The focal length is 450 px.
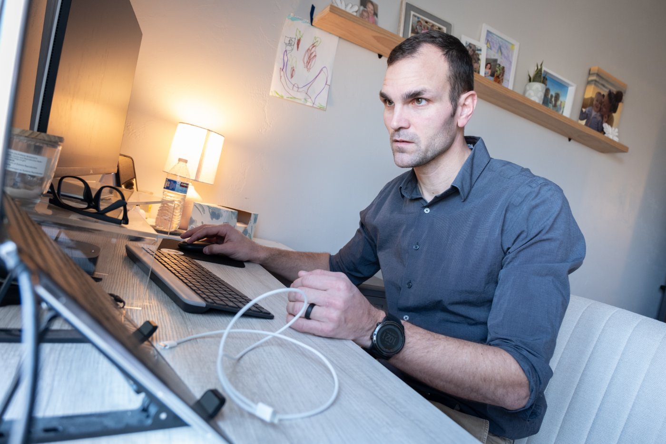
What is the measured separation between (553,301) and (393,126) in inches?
24.0

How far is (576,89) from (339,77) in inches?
69.7

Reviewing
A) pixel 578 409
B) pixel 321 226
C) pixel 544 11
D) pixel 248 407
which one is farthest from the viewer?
pixel 544 11

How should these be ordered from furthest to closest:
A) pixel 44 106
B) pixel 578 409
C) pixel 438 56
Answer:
pixel 438 56 > pixel 578 409 > pixel 44 106

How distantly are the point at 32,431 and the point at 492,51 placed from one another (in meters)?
2.63

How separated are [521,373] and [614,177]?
123 inches

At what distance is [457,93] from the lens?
121 centimetres

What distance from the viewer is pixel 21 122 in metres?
0.72

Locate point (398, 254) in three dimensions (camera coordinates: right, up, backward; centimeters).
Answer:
(18, -9, -121)

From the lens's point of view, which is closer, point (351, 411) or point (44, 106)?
point (351, 411)

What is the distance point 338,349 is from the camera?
0.65 metres

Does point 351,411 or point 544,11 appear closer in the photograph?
point 351,411

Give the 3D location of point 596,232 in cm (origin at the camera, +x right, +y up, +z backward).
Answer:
(188, -7, -320)

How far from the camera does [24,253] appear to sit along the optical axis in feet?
0.82

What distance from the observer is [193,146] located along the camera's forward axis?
170 centimetres

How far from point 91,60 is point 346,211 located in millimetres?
1529

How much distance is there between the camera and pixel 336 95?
6.89ft

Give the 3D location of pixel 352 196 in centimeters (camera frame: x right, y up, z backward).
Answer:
(10, 13, -222)

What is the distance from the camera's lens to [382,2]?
2.09 meters

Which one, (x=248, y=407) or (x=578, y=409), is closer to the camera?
(x=248, y=407)

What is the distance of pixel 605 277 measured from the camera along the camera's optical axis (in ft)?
10.9

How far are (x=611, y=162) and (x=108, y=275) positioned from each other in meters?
3.51

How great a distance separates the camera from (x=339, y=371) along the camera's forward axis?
0.56 meters
